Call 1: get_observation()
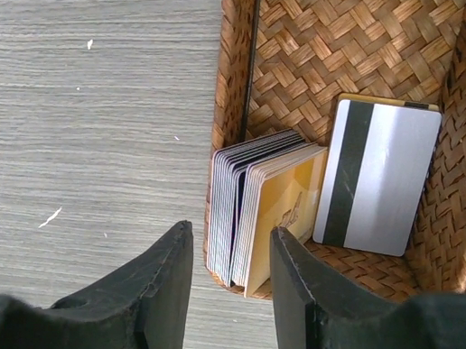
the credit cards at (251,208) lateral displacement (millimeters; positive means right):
+9
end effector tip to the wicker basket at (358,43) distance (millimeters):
130
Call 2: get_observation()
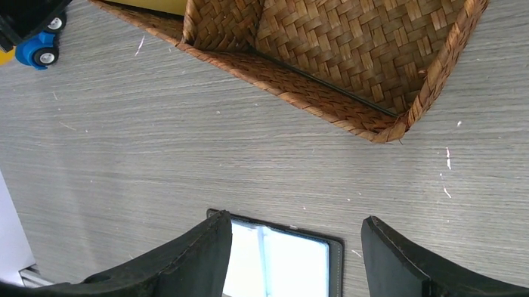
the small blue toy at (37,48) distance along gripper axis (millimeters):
273
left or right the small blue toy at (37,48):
left
